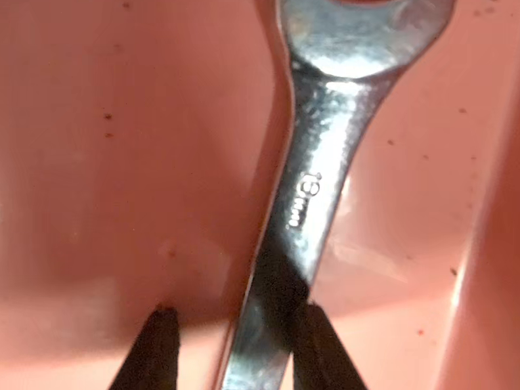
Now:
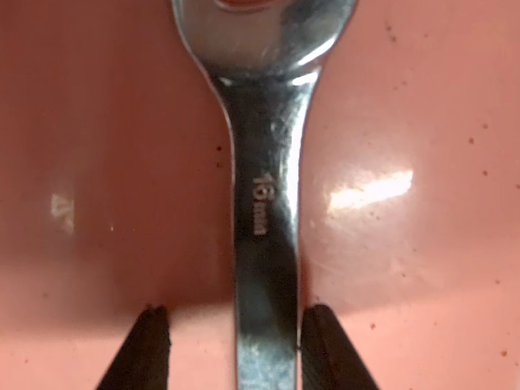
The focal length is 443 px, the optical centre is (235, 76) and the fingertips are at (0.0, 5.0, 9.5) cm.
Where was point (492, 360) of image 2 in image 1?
[410, 339]
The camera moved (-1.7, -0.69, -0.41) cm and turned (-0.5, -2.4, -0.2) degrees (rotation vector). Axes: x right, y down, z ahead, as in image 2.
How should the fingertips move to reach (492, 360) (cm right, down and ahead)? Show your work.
In image 1: (410, 339)
Lens distortion: small
Corrected for the turn = (410, 339) rotated by (0.5, 2.4, 0.2) degrees = (430, 339)
Parallax in x = 430 − 492 = -62 px
Pixels from centre = 430 − 235 = 195 px
Depth = (focal length × move right − pixels from centre × move ahead) ÷ parallax = (443 × (-1.7) − 195 × (-0.41)) ÷ (-62) = (-753.1 − (-79.95)) ÷ (-62) = -673.15 ÷ (-62) = 10.9 cm
Right of the camera ≈ 6.4 cm
Down from the camera ≈ 6.5 cm
From the fingertips = (right, down, depth) − fingertips = (6.4, 6.5, 10.9) − (0.0, 5.0, 9.5) = (6.4, 1.5, 1.4) cm
Between the fingers? no
